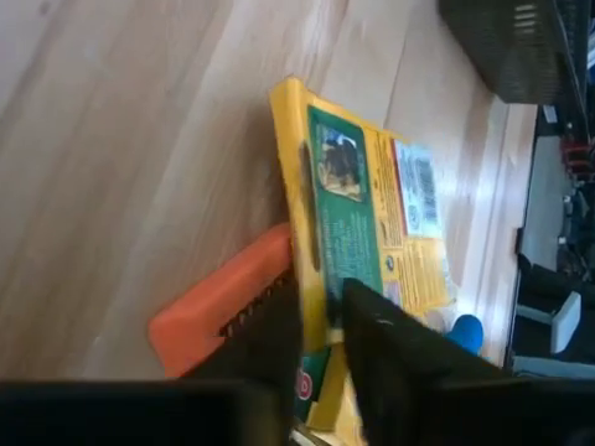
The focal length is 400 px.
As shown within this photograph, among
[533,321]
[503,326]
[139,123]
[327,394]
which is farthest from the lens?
[533,321]

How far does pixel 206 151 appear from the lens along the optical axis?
0.350 feet

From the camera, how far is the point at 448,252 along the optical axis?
247 mm

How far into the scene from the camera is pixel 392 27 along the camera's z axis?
18.4 cm

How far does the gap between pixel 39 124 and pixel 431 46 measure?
0.665ft

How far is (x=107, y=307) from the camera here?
87mm

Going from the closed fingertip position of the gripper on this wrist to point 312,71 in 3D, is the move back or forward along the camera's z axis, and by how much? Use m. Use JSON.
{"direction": "forward", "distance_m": 0.031}

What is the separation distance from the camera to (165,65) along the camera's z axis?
0.096 meters

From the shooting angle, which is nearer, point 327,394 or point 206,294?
point 206,294

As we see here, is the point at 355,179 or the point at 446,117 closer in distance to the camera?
the point at 355,179

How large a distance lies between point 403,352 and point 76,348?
6.6 cm

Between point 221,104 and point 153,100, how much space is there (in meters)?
0.021

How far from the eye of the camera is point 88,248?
84 millimetres

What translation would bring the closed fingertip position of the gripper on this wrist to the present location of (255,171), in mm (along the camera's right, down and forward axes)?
(-20, -36, 11)

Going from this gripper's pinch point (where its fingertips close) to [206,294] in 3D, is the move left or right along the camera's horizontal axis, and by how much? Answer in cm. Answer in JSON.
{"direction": "left", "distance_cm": 2.8}

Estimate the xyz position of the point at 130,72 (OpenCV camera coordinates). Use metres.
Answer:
(-0.038, -0.034, 0.090)

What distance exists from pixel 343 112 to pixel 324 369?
0.075 m

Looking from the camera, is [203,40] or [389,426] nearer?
[389,426]

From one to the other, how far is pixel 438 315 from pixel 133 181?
0.642 feet

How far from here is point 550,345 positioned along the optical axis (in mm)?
1124

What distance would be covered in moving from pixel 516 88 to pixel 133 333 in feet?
1.021

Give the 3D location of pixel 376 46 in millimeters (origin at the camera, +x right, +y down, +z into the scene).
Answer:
(34, -76, 173)

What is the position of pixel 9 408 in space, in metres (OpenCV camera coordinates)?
(-0.025, 0.016, 0.034)

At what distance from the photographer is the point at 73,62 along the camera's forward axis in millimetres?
81

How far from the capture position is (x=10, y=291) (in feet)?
0.239

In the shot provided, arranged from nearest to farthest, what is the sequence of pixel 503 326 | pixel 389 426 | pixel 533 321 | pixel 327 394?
pixel 389 426, pixel 327 394, pixel 503 326, pixel 533 321

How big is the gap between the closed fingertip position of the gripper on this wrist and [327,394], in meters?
0.029
